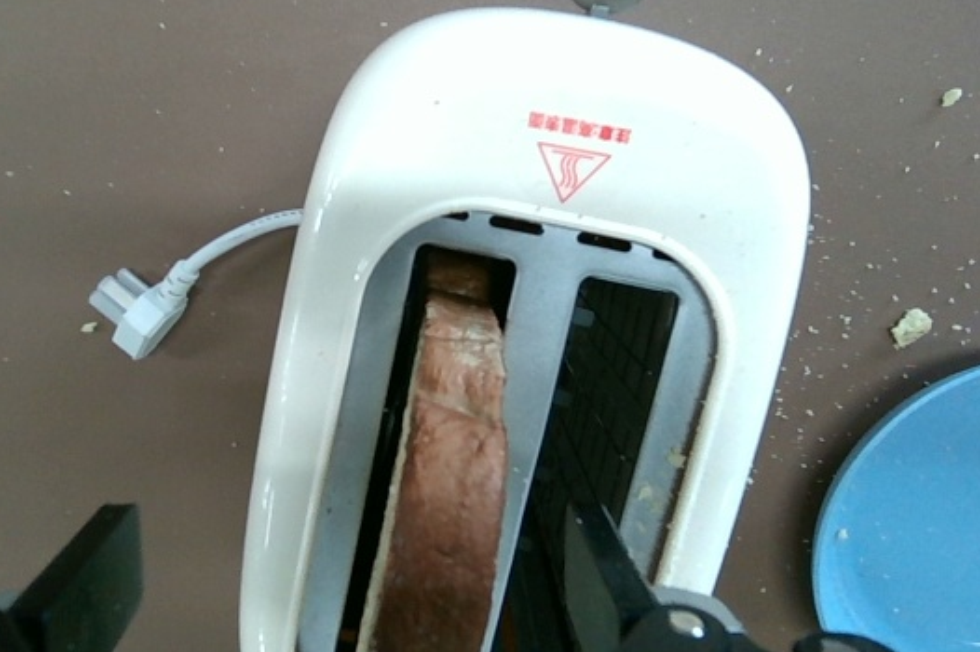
how much distance between gripper fingers and the blue plate at (902, 546)
Measure in centimeters.
32.2 cm from the fingertips.
